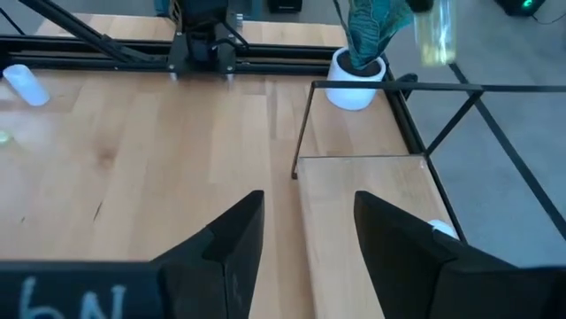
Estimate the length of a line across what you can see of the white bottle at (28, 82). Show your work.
Physical span: about 3.5 cm
Edge pixels: (18, 92), (35, 77)
Span in the image = sqrt((35 - 18)^2 + (92 - 77)^2) = 23 px
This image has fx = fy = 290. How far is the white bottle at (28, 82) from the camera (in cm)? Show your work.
Depth = focal length * physical span / span in the image = 290 * 3.5 / 23 = 44.1 cm
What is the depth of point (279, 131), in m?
0.498
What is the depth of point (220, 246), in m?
0.064
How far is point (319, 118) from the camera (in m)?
0.527
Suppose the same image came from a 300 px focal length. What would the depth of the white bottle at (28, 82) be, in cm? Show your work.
Depth = focal length * physical span / span in the image = 300 * 3.5 / 23 = 45.7 cm
